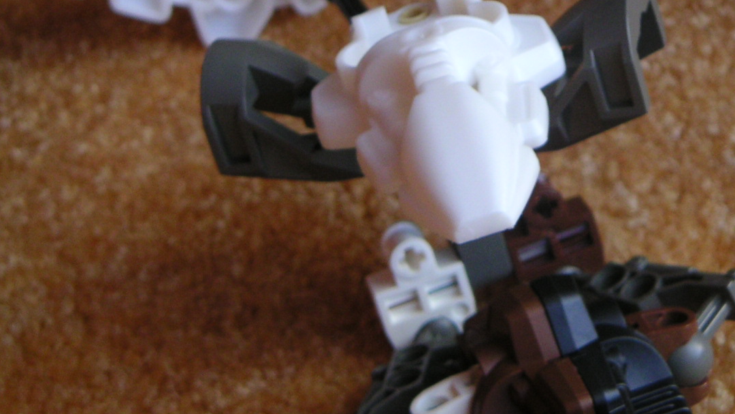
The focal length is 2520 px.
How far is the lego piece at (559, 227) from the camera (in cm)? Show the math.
Edge pixels: (540, 174), (540, 277)
Real size ~ 2.1 cm
Apparent size = 277 - 174 = 103 px
Depth = focal length * real size / apparent size = 2520 * 2.1 / 103 = 51.4 cm
